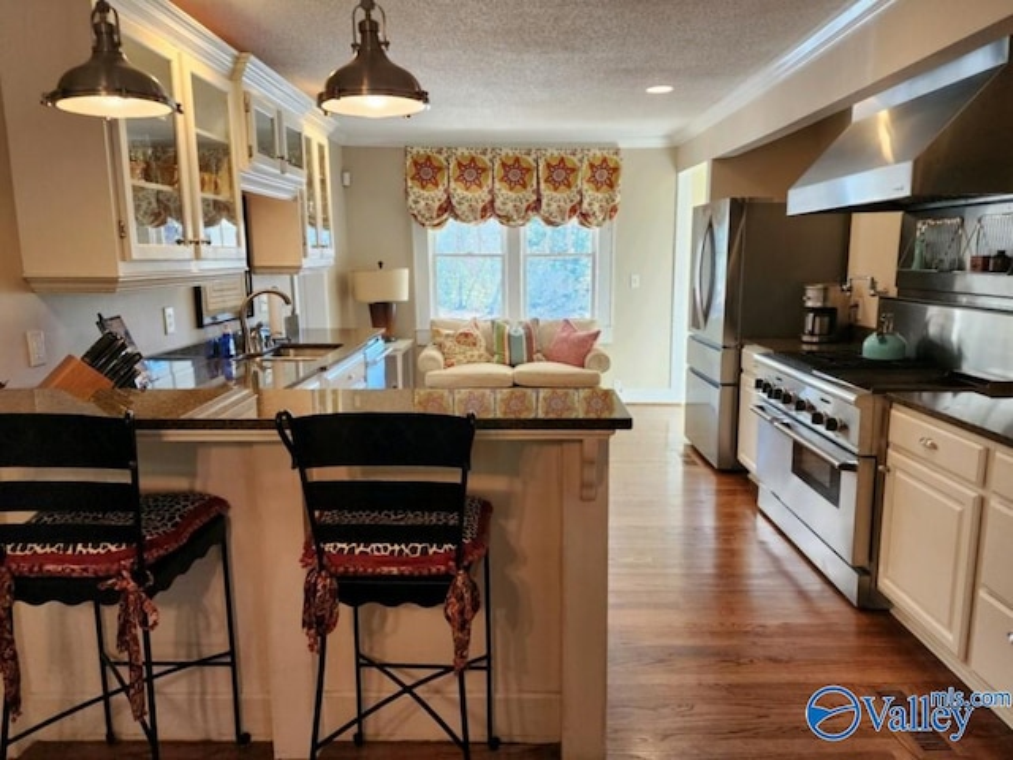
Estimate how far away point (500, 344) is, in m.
5.816
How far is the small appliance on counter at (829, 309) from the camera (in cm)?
393.8
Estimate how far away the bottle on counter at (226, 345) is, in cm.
350.2
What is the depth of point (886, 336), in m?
3.283
